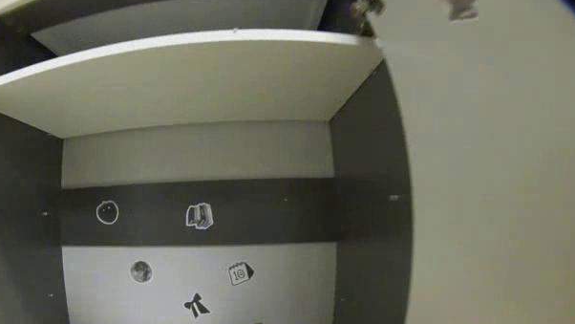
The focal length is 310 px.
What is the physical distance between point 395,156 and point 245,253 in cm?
29.3

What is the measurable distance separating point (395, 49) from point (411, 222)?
184 millimetres

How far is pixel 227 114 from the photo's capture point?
1.597ft

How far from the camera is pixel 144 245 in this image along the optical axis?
0.437 meters

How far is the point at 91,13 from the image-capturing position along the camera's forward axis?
0.363 metres

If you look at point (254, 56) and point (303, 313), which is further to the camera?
point (303, 313)

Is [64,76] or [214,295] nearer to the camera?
[64,76]

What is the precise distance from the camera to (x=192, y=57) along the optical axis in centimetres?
31.0

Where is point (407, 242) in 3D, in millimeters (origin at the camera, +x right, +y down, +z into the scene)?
(125, 82, 282)

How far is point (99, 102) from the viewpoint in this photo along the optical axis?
36.7 centimetres

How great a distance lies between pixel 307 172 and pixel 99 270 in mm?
406

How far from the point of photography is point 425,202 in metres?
0.225

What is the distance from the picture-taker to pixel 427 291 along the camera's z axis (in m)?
0.201

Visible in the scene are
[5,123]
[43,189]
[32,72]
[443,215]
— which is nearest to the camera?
[443,215]

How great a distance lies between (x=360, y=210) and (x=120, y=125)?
1.356 ft

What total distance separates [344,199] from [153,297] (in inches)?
14.32

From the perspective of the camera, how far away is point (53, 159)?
0.427 metres

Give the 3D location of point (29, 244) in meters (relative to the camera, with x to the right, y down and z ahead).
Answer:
(-0.387, 0.124, 0.320)

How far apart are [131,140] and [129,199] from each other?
0.391 ft

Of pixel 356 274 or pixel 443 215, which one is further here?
pixel 356 274

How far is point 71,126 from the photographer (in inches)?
16.63

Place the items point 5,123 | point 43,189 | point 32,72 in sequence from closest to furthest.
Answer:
point 32,72, point 5,123, point 43,189

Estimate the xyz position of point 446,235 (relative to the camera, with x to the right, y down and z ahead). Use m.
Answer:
(0.118, 0.050, 0.193)
